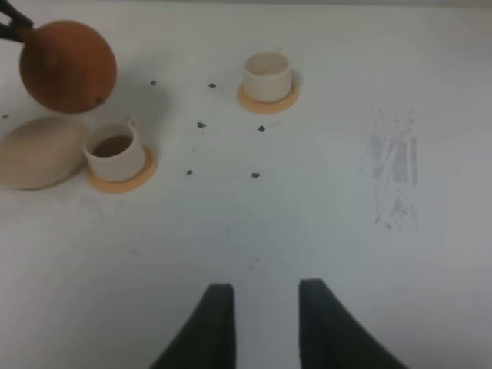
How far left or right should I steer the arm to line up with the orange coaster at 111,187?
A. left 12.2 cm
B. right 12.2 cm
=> A
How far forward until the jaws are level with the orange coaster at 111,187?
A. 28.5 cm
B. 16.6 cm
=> A
